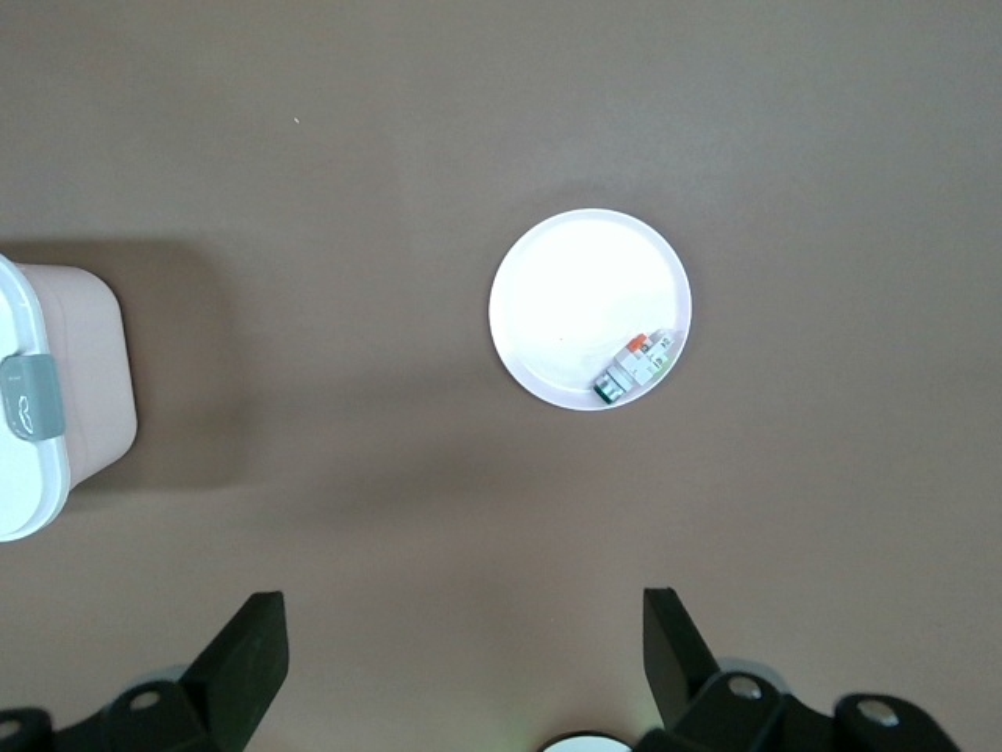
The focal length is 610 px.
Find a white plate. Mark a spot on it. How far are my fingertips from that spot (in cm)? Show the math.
Where the fingertips would meet: at (464, 599), depth: about 16.4 cm
White plate: at (589, 281), depth: about 56.6 cm
Ahead = object depth - fingertip depth = 56.6 - 16.4 = 40.2 cm
Right of the fingertips: about 9.0 cm
Down from the fingertips: about -15.0 cm
Distance = sqrt(ahead^2 + right^2 + down^2) = sqrt(40.2^2 + 9.0^2 + (-15.0)^2) = 43.8 cm
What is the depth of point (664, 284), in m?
0.561
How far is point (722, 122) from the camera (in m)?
0.536
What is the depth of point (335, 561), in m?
0.633
